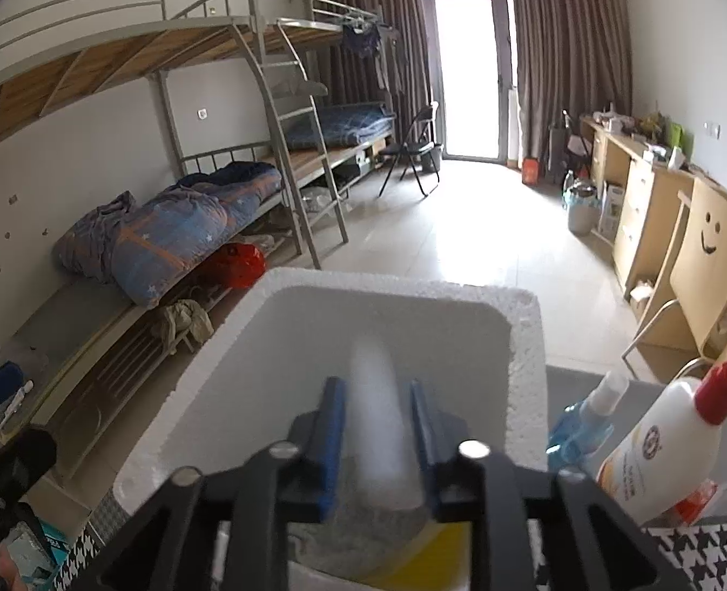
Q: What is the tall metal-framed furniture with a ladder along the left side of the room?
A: It is a bunk bed.
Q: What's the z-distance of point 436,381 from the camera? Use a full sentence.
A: Point 436,381 is at a depth of 19.5 cm.
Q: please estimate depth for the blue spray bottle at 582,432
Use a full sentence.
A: The depth of the blue spray bottle at 582,432 is 16.9 cm.
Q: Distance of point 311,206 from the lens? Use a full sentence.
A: Point 311,206 is at a depth of 205.3 cm.
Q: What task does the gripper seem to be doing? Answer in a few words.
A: Moving an item into or out of a box
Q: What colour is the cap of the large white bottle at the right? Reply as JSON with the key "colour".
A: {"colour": "red"}
